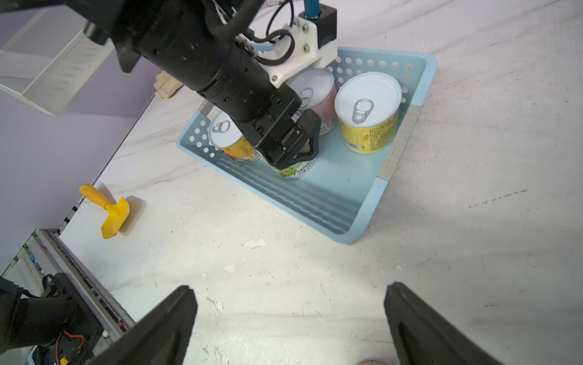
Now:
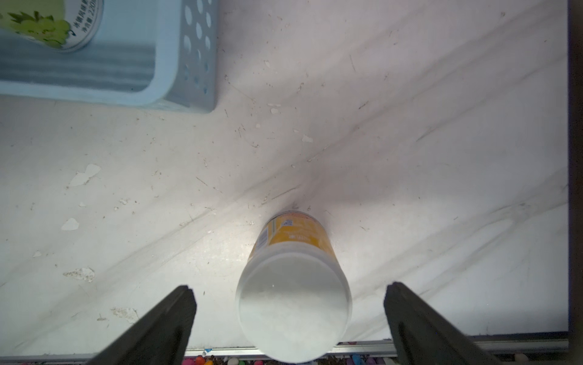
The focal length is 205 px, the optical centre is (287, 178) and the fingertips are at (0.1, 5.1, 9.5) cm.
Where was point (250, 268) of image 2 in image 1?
out of view
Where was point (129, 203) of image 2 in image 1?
[269, 275]
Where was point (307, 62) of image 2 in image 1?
[437, 245]
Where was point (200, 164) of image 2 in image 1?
[326, 276]
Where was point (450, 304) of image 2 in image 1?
out of view
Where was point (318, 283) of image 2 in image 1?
out of view
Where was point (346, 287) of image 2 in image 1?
out of view
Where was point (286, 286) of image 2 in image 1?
out of view
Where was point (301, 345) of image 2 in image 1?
out of view
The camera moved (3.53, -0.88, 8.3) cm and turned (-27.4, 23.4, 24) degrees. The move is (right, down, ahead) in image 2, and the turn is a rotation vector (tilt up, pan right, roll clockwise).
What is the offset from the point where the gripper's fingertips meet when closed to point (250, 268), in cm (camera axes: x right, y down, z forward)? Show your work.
Same point in image 1: out of view, so can't triangulate
Depth by eye ≈ 11.6 cm
Right of the camera ≈ -2.1 cm
Down from the camera ≈ 4.8 cm
Offset = (right, down, depth) - fingertips = (-2.1, 4.8, 11.6) - (0.1, 5.1, 9.5) = (-2.2, -0.3, 2.1) cm
If I closed now, would that point be between the fingertips? no
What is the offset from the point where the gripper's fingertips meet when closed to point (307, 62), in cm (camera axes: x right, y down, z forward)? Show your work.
Same point in image 1: (437, 245)
Lens distortion: small, but non-square pixels can throw off triangulation
Depth by eye ≈ 17.1 cm
Right of the camera ≈ 1.6 cm
Down from the camera ≈ -9.0 cm
Offset = (right, down, depth) - fingertips = (1.6, -9.0, 17.1) - (0.1, 5.1, 9.5) = (1.5, -14.1, 7.6) cm
If I closed now, would that point be between the fingertips? no
